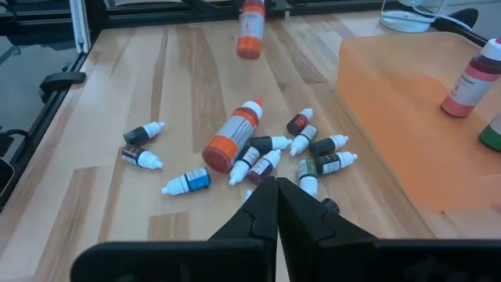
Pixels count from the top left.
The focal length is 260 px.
With fingers that open to 0.01 m, is the red-capped food coloring bottle seen at (x=221, y=151) narrow enough for the gripper to close around it? (yes/no) Answer: no
On the image's horizontal axis, does the larger red-orange bottle seen at (x=249, y=47) fall left or right of the white cap seen at (x=149, y=160)? Answer: right
Which direction on screen, down or up, brings the larger red-orange bottle seen at (x=249, y=47) to the white cap seen at (x=149, y=160)? Answer: down
Which direction in the image, down or up, should the larger red-orange bottle seen at (x=249, y=47) be moved toward the red-capped food coloring bottle seen at (x=221, y=151)? Answer: down
